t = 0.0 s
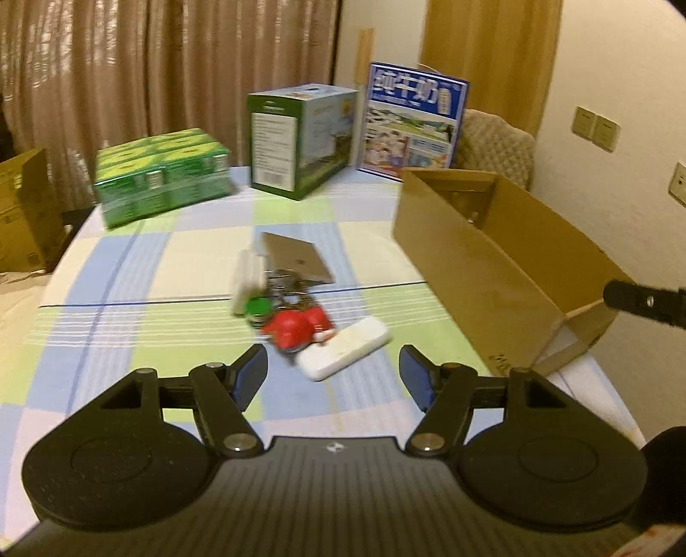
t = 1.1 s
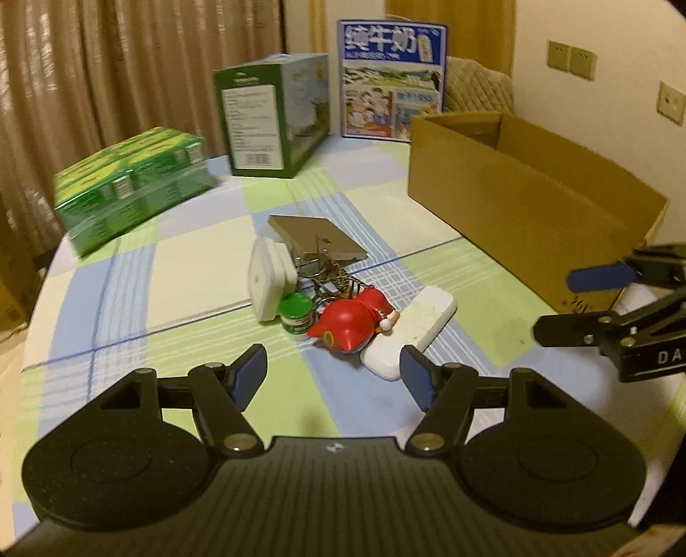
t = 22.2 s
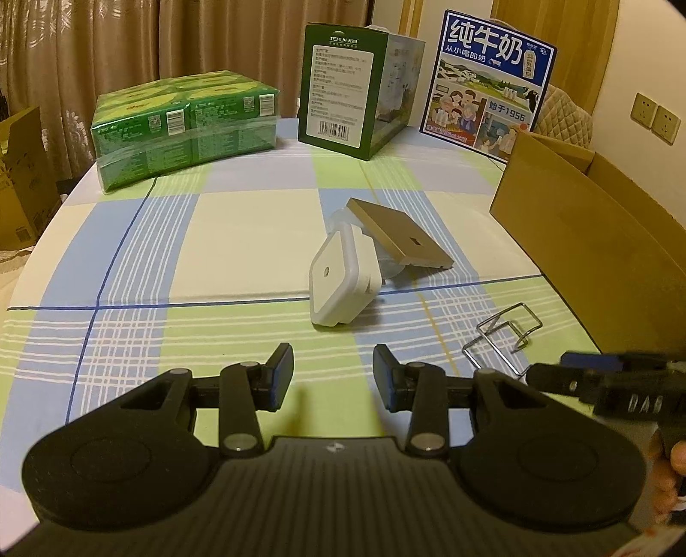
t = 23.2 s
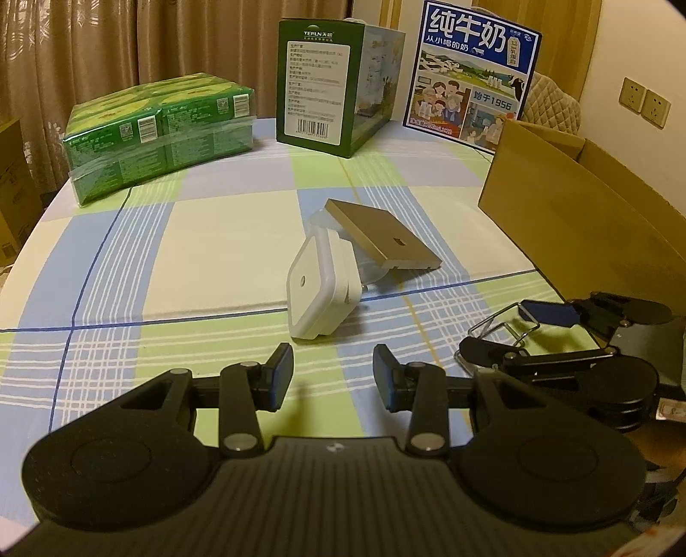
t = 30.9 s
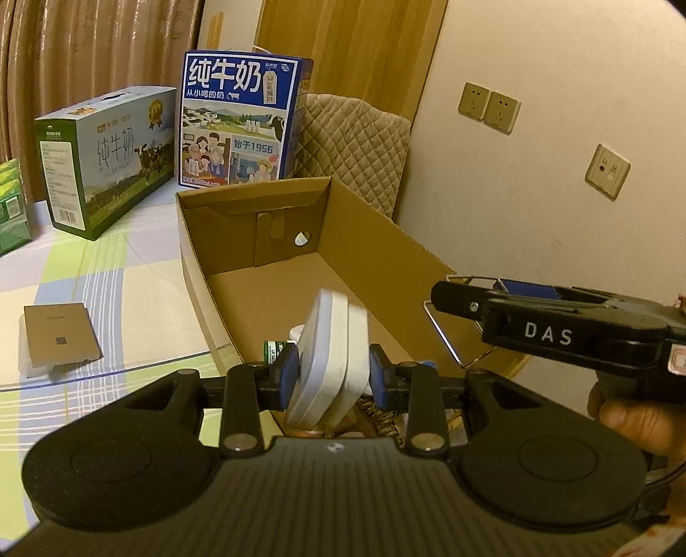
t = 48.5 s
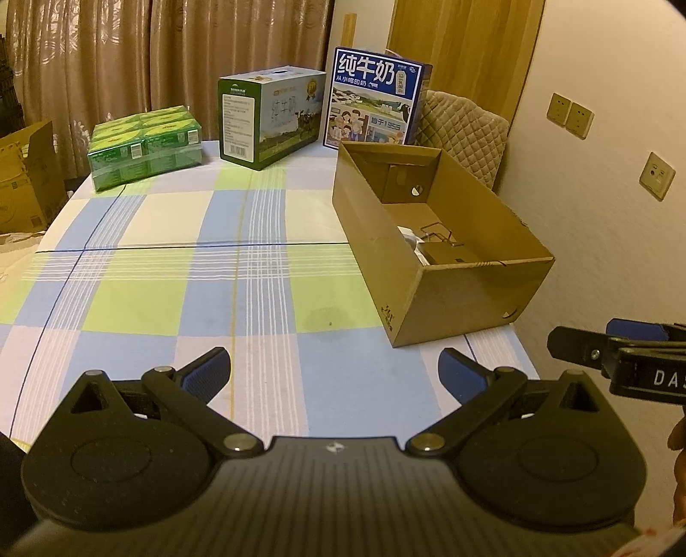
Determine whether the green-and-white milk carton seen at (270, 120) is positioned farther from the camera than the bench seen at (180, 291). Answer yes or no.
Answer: yes
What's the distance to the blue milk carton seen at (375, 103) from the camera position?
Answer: around 0.685 m
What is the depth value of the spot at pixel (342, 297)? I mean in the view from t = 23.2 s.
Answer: around 0.191 m
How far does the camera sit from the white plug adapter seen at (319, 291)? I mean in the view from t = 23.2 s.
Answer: around 0.193 m
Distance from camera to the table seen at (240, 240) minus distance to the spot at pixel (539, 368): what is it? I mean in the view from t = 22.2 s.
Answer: around 0.133 m
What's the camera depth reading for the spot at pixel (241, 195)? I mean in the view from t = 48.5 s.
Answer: around 0.595 m
